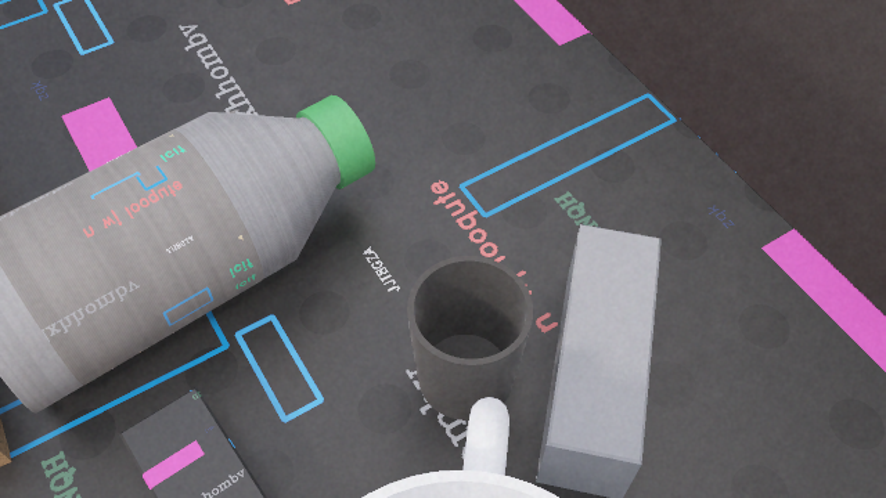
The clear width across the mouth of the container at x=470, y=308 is 32 millimeters.
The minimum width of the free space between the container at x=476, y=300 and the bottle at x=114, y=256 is 46 millimeters.
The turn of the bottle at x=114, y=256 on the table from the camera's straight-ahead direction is 52 deg.
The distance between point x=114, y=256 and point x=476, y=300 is 108 millimeters.
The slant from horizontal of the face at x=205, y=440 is 0 deg.
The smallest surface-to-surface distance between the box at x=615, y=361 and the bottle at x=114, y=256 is 73 millimeters.
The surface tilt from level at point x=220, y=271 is 77 deg.
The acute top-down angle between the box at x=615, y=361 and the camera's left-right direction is 78 deg.
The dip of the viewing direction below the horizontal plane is 56 deg.
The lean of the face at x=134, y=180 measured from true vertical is 88 deg.
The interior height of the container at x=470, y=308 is 41 millimeters.
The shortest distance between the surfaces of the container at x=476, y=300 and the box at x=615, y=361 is 10 millimeters.
